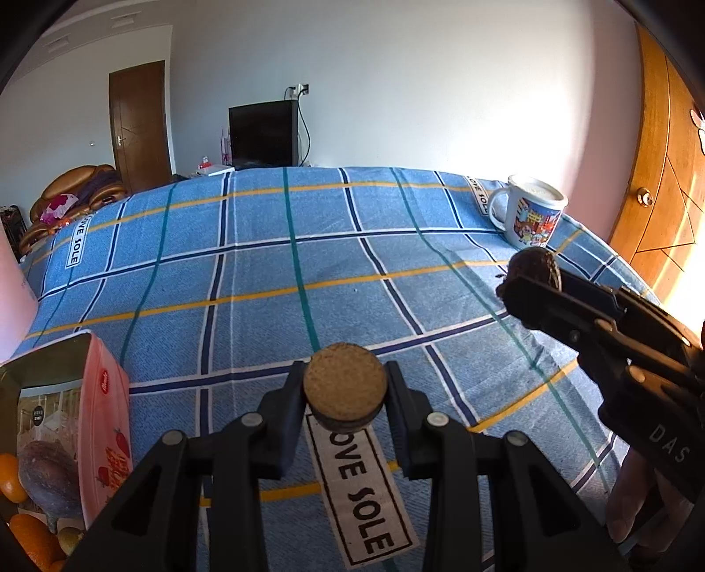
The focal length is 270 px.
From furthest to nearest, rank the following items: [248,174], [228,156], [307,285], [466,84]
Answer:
1. [228,156]
2. [466,84]
3. [248,174]
4. [307,285]

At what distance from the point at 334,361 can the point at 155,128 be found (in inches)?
177.10

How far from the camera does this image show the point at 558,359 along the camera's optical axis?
6.77 inches

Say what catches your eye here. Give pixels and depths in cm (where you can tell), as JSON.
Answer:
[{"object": "pink tin", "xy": [103, 422]}, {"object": "blue plaid cloth", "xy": [264, 281], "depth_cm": 23.2}, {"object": "dark purple fruit", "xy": [46, 474]}]

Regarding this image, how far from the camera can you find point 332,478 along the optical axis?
11.5cm

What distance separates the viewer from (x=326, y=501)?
0.345 feet

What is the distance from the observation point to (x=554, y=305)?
0.082 meters

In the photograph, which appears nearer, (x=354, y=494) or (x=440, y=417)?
(x=440, y=417)

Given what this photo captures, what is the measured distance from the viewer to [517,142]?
744 mm

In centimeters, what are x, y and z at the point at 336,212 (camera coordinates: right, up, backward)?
(-1.0, 10.6, -31.1)

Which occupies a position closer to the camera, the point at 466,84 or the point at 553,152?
the point at 553,152

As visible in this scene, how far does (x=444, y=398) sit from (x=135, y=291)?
28.8cm

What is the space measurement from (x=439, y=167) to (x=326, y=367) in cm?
119.5

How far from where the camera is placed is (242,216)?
0.282m

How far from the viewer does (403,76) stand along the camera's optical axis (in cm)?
87.4

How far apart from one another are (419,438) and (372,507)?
0.225ft

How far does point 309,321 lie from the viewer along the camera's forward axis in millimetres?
200

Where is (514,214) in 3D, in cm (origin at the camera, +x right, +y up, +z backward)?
(24.2, 12.5, -31.5)
